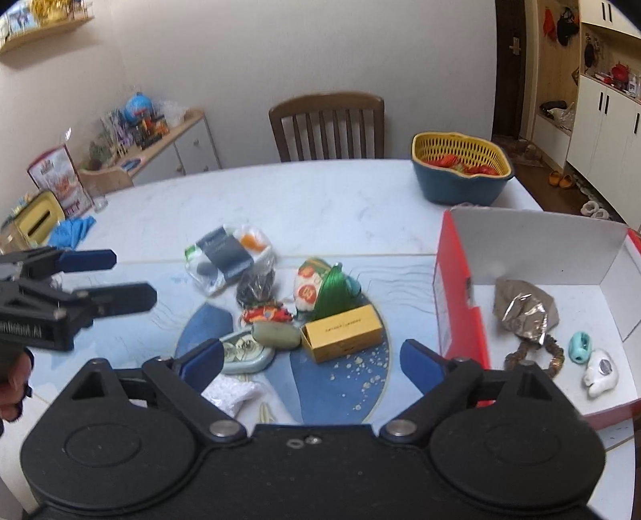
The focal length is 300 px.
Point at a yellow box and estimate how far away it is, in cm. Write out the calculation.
Pixel: (352, 331)
Endpoints: (305, 345), (380, 322)
Span in pixels = √((380 − 305)² + (345 − 322)²) = 78 px
True span ≈ 7.7 cm
Depth = focal length × true span ÷ span in pixels = 300 × 7.7 ÷ 78 = 29.6 cm
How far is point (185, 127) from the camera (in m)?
1.04
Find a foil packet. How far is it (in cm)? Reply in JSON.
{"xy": [524, 307], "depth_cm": 24.7}
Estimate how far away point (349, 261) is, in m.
0.40
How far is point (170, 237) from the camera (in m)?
0.51
